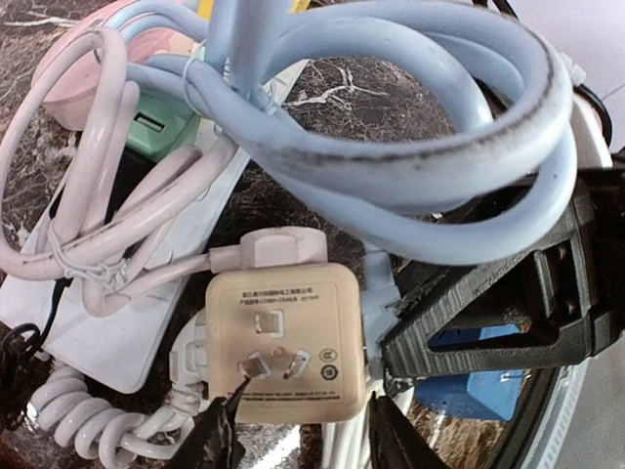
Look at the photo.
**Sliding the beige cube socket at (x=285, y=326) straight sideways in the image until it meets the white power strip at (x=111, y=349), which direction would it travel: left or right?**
left

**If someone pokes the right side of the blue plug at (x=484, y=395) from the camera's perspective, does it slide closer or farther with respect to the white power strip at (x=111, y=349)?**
closer

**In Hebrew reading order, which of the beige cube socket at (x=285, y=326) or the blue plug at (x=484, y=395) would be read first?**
the blue plug

